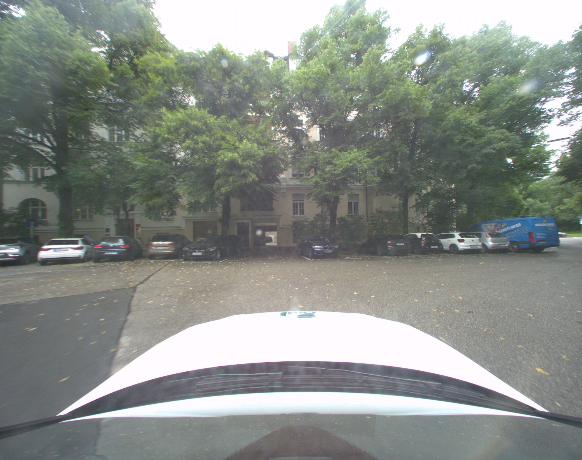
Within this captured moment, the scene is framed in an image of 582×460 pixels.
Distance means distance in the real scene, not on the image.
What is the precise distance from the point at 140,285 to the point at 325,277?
5.50 meters

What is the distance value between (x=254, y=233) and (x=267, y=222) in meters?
2.47

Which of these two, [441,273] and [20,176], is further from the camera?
[20,176]

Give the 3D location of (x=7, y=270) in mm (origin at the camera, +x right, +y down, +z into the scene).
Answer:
(-13291, 1916, 10051)

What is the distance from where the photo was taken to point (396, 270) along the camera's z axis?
803 centimetres

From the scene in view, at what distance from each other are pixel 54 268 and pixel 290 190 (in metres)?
18.2

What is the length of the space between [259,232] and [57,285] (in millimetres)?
25445

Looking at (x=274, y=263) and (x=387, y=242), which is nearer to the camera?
(x=274, y=263)

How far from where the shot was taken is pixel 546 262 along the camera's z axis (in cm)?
976

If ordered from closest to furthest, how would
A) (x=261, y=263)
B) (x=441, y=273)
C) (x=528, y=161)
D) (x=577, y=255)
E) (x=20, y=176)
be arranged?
(x=441, y=273) → (x=261, y=263) → (x=577, y=255) → (x=20, y=176) → (x=528, y=161)

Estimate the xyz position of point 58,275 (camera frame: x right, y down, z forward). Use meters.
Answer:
(-8.87, 1.75, 8.18)

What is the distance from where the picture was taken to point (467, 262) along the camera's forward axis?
32.4 ft

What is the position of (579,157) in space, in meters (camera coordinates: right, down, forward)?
(29.99, -7.40, 22.96)

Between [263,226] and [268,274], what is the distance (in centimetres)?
1766

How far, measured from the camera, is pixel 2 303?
196 inches

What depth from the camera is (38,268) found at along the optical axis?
10.6 metres

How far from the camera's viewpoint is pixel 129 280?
7127 mm

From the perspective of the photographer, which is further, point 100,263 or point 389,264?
point 100,263

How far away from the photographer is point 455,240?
1429 cm

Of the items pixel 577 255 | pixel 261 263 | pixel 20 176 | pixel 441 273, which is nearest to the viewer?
pixel 441 273

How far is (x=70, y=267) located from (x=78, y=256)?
149cm

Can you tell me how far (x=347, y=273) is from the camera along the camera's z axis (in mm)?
7505

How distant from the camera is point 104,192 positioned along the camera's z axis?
13435 mm
